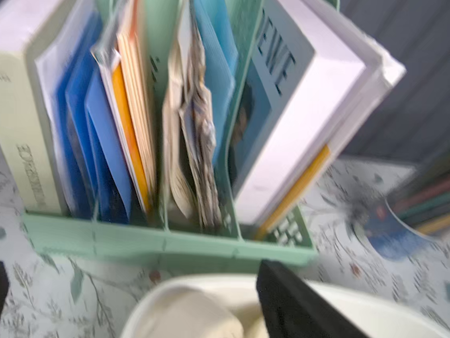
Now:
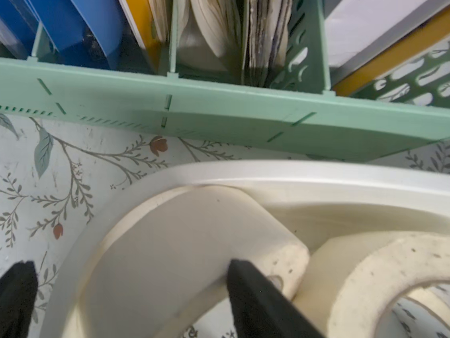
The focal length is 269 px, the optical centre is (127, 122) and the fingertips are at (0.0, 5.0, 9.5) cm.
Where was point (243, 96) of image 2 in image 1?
[202, 241]
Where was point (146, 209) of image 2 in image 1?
[162, 311]
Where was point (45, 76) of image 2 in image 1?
[97, 230]
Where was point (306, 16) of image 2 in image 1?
[227, 199]
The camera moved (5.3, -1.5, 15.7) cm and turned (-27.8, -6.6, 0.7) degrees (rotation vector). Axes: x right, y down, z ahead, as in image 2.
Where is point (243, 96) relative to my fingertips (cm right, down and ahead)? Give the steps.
In image 1: (202, 241)
Lens distortion: small, but non-square pixels can throw off triangulation
Estimated depth ≈ 14.5 cm
Right of the camera = (x - centre x) · depth / focal length = (243 - 127) · 14.5 / 269 = 6.3 cm
Down from the camera = (y - centre y) · depth / focal length = (96 - 122) · 14.5 / 269 = -1.4 cm
From the fingertips = (right, down, depth) - fingertips = (6.3, -1.4, 14.5) - (0.0, 5.0, 9.5) = (6.3, -6.4, 5.0) cm
Between the fingers? no
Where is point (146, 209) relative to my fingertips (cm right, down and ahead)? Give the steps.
In image 1: (162, 311)
Lens distortion: small, but non-square pixels can throw off triangulation
Estimated depth ≈ 12.2 cm
Right of the camera ≈ 0.8 cm
Down from the camera ≈ 3.7 cm
From the fingertips = (right, down, depth) - fingertips = (0.8, 3.7, 12.2) - (0.0, 5.0, 9.5) = (0.8, -1.3, 2.7) cm
Between the fingers? no
